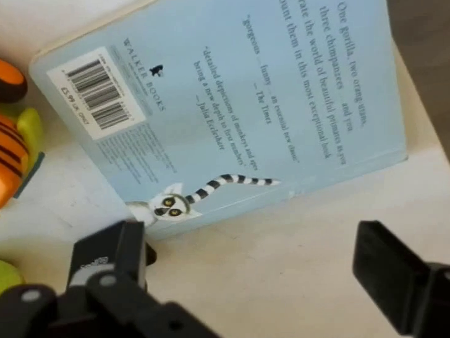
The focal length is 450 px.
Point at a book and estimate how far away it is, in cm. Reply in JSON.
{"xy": [222, 96], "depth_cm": 27.2}
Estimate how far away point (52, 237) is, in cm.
36.0
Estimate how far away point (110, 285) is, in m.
0.115
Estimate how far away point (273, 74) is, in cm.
26.2
